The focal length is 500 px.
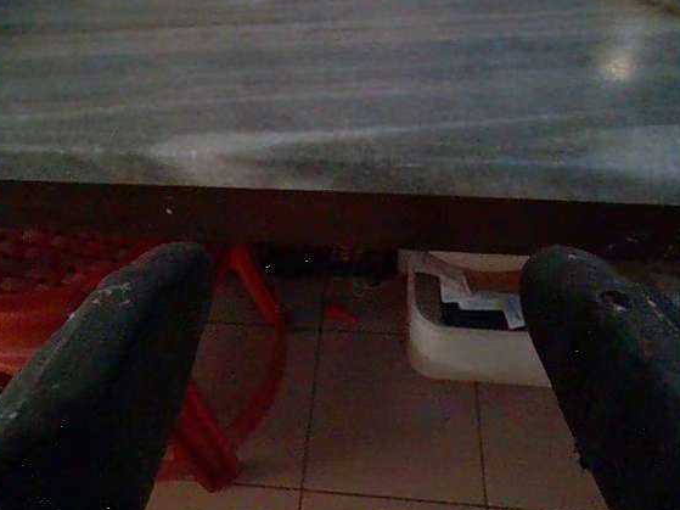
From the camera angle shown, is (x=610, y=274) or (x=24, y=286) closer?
(x=610, y=274)

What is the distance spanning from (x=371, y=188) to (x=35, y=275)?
37.9 cm

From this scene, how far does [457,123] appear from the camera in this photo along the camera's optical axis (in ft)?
0.634

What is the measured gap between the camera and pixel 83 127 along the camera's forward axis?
20.8cm

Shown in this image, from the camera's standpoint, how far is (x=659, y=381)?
0.208ft

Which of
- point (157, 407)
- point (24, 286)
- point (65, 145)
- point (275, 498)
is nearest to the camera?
point (157, 407)

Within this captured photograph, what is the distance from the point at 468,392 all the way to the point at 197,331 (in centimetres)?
84.9

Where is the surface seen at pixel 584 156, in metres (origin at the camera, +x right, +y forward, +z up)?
(0.090, 0.180, 0.036)

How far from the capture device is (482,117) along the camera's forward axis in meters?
0.195

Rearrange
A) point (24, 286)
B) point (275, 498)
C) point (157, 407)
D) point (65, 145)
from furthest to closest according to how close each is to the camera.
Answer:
point (275, 498) > point (24, 286) > point (65, 145) > point (157, 407)

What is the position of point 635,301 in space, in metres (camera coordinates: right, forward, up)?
(0.044, 0.074, -0.007)

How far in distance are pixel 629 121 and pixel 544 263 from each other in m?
0.131

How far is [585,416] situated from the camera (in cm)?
7.9

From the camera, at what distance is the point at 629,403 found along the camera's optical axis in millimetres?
68

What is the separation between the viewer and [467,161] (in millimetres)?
182

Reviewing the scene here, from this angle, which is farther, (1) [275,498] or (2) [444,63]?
(1) [275,498]

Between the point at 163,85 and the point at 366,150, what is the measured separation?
0.103 meters

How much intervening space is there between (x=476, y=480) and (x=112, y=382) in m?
0.845

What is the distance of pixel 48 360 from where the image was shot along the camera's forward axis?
6.3 centimetres

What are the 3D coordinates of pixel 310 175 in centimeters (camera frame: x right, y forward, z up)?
(-1.1, 18.6, 3.0)

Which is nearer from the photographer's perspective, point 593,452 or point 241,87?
point 593,452

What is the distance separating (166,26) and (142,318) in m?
0.236

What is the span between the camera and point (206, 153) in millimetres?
193
